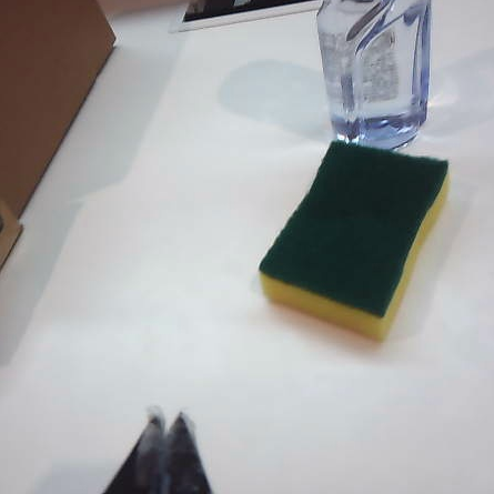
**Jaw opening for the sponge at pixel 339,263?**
~7 centimetres

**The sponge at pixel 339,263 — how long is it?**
~10 centimetres

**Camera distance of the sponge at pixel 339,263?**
~26 centimetres

